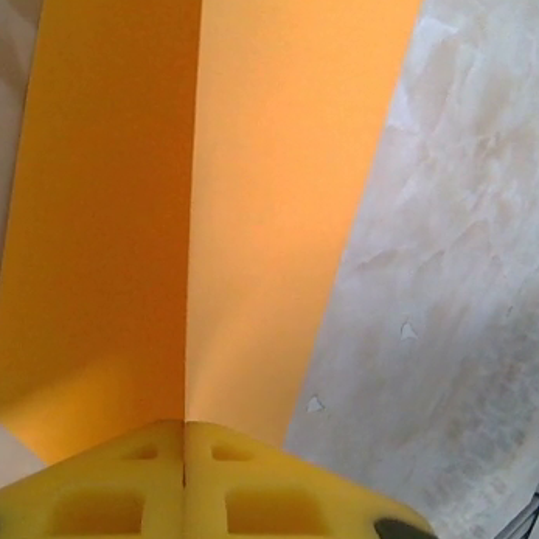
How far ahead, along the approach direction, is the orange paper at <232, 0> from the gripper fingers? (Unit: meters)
0.041
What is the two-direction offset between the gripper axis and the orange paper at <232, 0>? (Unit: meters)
0.008 to the right; 0.062 up
